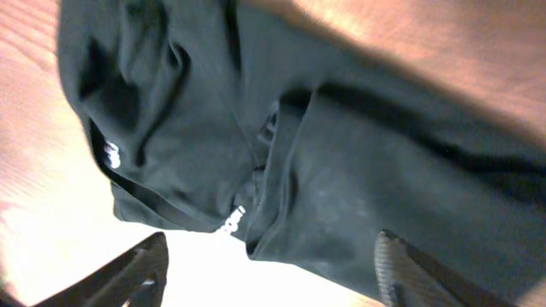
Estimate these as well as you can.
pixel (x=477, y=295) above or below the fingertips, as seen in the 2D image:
below
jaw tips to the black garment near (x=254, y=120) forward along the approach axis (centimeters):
11.6
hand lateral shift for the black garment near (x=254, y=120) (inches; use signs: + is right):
-0.5
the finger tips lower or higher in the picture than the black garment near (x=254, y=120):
lower
